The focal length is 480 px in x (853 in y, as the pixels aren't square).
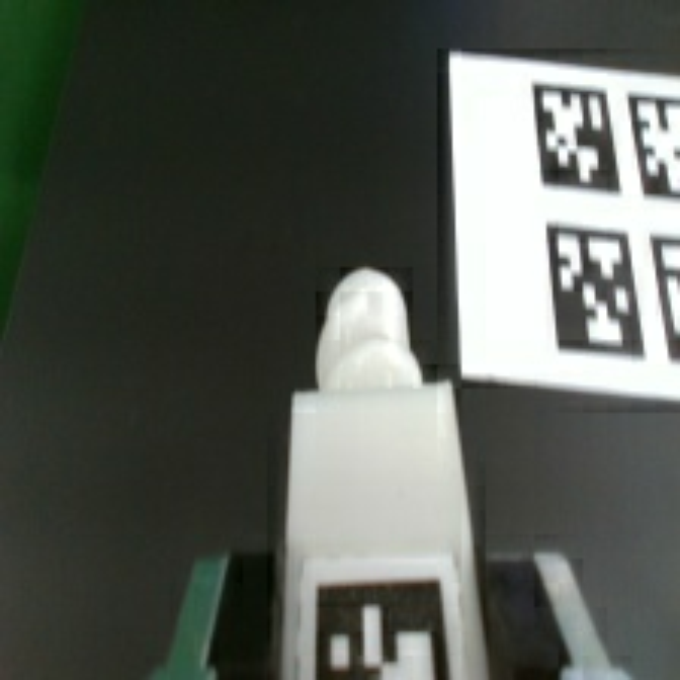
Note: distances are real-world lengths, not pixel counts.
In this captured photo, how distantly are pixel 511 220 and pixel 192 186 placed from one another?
0.607 feet

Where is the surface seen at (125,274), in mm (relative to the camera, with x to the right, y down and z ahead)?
(-119, -18, 262)

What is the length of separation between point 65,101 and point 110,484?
0.147 metres

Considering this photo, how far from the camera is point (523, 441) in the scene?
0.798 feet

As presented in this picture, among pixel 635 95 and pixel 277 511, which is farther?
pixel 635 95

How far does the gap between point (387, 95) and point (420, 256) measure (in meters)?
0.069

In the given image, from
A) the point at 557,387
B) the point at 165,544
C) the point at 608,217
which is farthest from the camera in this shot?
the point at 608,217

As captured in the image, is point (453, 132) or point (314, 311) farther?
point (453, 132)

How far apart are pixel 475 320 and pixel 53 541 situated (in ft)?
0.714

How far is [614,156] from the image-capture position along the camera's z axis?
0.292m

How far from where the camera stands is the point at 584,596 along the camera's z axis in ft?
0.740

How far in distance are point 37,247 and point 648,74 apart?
14.78 inches

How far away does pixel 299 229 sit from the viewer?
0.273 meters

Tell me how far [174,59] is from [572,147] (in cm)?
24.9

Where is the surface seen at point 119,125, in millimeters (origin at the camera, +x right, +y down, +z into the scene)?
(-135, -70, 289)

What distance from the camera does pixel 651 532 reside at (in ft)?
0.766

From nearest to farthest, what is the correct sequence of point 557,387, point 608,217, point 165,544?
point 165,544, point 557,387, point 608,217

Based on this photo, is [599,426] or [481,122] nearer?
[599,426]

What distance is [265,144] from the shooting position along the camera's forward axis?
28.9cm

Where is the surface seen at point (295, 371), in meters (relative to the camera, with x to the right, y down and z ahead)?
(-0.026, 0.011, 0.250)

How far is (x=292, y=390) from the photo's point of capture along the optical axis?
0.811ft

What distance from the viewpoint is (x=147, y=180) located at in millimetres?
279

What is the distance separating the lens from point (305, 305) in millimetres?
261
